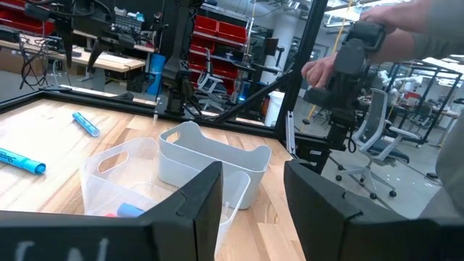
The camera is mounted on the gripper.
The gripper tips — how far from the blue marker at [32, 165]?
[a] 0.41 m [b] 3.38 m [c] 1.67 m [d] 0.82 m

[a] 0.41 m

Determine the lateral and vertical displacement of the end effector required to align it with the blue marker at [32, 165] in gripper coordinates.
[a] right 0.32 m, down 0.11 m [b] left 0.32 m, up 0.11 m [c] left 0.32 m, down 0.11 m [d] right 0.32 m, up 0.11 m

[c] left 0.32 m, down 0.11 m

